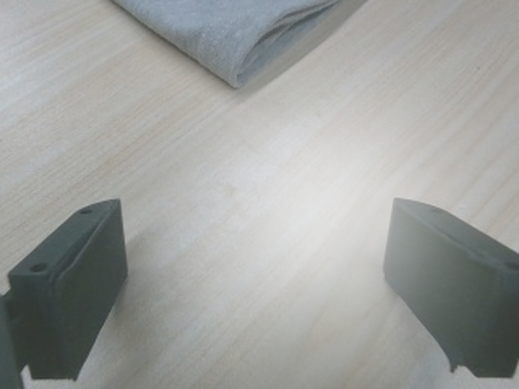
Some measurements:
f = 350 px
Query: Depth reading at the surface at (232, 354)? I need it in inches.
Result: 3.8 in
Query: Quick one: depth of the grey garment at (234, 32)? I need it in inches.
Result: 5.0 in
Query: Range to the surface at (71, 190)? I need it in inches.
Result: 4.4 in
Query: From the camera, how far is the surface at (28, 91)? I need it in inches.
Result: 5.1 in
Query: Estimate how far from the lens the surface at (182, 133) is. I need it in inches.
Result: 5.0 in
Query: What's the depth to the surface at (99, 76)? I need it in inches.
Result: 5.3 in
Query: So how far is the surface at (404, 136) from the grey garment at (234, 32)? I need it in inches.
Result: 2.9 in
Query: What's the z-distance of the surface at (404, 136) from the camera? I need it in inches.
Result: 5.3 in
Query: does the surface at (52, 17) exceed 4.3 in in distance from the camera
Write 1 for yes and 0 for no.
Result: 1
